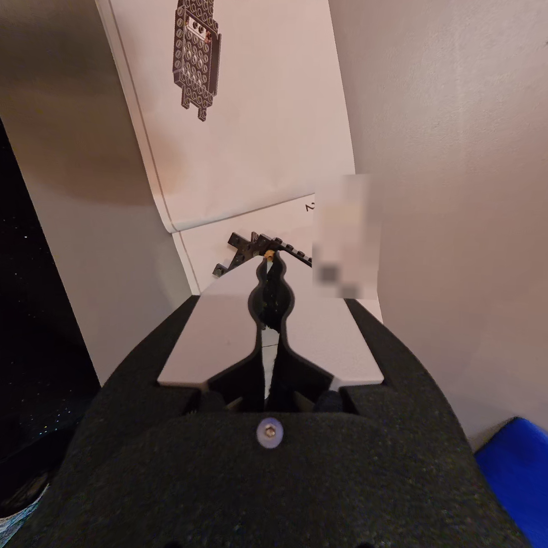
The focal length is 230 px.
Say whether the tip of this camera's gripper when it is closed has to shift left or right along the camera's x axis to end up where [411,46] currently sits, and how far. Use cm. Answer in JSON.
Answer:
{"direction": "right", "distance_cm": 7.2}

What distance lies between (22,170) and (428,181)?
287 mm

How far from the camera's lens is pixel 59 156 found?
0.556 feet

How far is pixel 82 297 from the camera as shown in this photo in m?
0.20

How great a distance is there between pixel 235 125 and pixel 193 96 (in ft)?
0.10

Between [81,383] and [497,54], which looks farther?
[81,383]

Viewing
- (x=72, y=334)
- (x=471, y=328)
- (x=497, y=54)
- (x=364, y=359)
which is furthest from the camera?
(x=72, y=334)

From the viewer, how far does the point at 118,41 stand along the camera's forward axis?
5.65 inches

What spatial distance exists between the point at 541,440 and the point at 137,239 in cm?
28.6

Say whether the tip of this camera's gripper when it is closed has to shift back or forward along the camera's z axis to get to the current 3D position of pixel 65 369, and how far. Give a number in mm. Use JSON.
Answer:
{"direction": "forward", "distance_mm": 70}

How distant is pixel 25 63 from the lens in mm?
158

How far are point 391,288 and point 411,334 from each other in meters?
0.03

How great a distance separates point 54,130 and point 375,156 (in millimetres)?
222

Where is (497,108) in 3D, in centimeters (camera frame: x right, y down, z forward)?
(11.4, -8.5, 11.8)

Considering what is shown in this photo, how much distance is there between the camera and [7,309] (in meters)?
0.19

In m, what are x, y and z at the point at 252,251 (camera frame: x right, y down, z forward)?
(-0.014, -0.015, 0.151)

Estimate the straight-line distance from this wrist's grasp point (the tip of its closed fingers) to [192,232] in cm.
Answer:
6.3

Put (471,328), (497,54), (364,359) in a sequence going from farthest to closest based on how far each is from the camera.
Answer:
(471,328) > (497,54) > (364,359)

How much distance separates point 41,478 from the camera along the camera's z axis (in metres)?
0.30

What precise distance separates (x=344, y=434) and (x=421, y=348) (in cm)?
13.3

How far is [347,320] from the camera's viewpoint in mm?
82

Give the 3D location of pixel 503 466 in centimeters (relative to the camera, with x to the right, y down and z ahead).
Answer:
(14.2, 11.9, 14.3)

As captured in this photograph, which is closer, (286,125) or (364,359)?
(364,359)

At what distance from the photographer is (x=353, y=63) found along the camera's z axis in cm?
12.5

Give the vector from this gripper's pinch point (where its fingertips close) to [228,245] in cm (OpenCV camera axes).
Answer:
(-3.1, -1.0, 1.6)

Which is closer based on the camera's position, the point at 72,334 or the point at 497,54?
the point at 497,54

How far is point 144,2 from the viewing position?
0.14 metres
